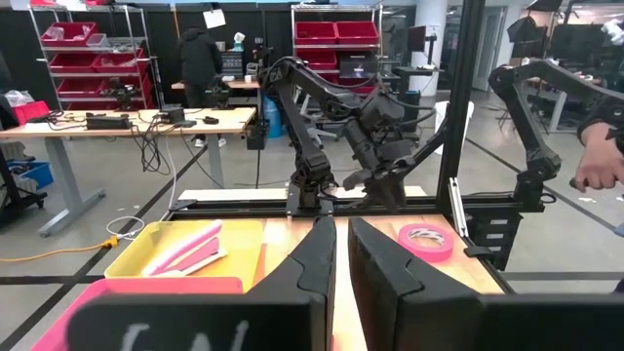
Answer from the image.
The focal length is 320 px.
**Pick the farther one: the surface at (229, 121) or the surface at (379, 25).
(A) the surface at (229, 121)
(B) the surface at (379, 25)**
B

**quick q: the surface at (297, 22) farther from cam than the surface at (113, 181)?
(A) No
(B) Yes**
B

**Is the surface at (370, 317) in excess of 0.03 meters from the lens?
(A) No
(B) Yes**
B

